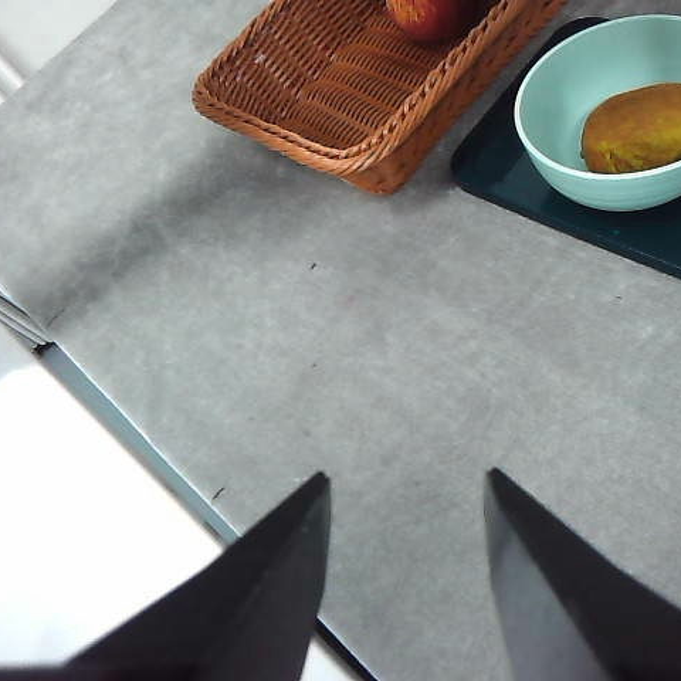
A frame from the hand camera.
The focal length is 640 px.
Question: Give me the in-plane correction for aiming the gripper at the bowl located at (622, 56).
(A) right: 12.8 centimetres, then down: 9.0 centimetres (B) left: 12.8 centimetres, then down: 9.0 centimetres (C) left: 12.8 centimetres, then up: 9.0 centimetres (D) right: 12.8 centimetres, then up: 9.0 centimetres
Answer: D

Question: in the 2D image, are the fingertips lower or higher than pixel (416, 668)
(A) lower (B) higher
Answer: B

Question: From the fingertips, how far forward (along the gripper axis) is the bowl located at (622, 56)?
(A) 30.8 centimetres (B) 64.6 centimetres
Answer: A

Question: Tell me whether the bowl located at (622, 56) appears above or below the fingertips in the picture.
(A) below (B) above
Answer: B

